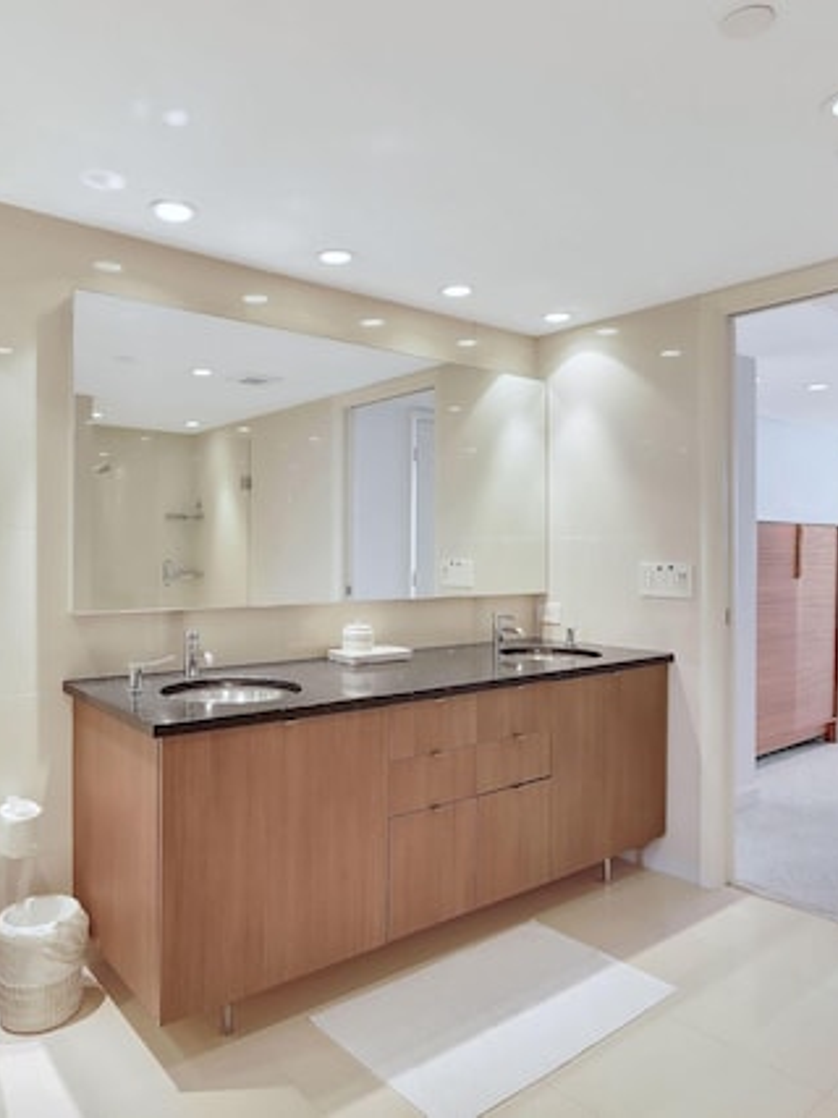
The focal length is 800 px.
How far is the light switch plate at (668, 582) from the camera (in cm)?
321.9
